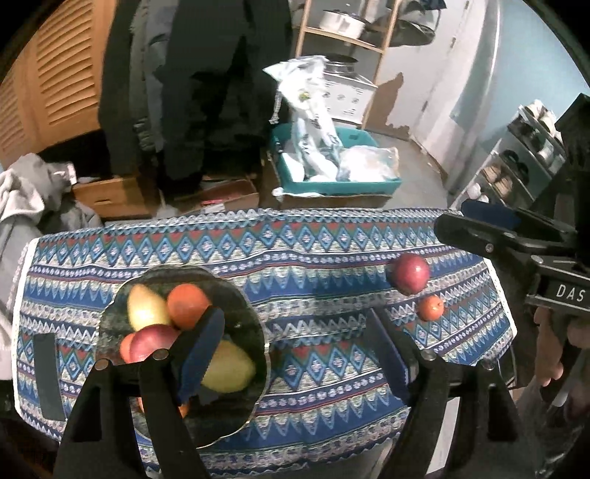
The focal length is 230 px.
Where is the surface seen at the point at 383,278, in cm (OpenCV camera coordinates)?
(16.5, 5.4, 38.9)

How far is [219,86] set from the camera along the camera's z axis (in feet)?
1.278

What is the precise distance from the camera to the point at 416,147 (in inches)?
63.28

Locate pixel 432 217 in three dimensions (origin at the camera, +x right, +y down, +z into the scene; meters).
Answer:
(0.351, -0.079, 0.489)

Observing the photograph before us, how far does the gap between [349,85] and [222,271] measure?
675 mm

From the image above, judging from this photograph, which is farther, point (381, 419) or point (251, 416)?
point (381, 419)

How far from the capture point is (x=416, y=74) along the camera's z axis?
3.706 ft

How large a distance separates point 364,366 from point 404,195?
1152mm

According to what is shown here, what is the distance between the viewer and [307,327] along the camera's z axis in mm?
293

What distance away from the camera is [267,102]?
46.5cm

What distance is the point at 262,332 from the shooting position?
0.816ft

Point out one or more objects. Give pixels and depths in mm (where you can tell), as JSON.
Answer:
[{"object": "black strip", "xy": [48, 376]}, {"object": "shoe rack", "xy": [516, 173]}, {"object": "patterned tablecloth", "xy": [313, 251], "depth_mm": 377}, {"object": "small orange", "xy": [430, 308], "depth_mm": 334}, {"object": "red apple", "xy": [151, 343], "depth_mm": 187}, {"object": "dark plate", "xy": [243, 313], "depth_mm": 270}]

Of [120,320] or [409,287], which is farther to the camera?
[409,287]

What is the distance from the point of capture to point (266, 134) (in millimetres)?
546

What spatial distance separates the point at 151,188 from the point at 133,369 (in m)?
0.835

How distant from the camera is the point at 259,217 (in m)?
0.379

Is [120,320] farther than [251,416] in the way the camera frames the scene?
Yes

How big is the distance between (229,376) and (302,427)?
0.112 meters
